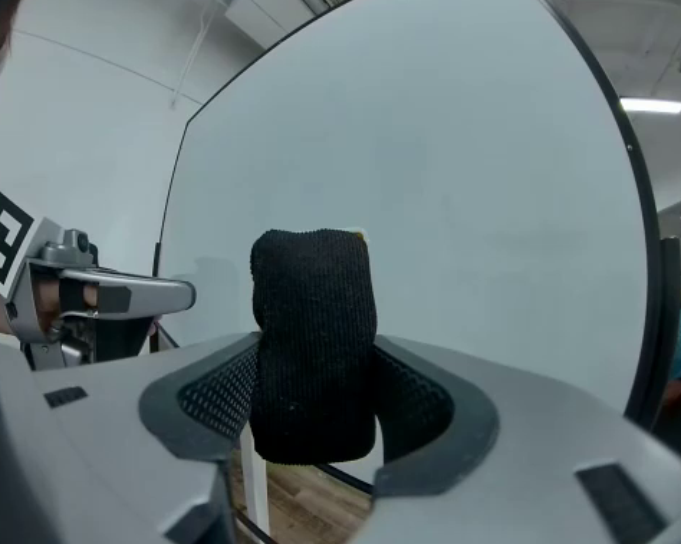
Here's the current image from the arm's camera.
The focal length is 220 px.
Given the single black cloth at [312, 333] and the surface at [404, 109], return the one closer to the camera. I'd say the single black cloth at [312, 333].
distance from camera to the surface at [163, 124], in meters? It's 0.868 meters away.
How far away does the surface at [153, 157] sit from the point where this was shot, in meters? Roughly 0.873 meters from the viewpoint.
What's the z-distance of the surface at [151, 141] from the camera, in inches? Roughly 33.1 inches.
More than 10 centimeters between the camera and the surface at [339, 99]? Yes.
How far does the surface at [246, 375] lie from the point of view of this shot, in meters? It's about 0.093 meters away.
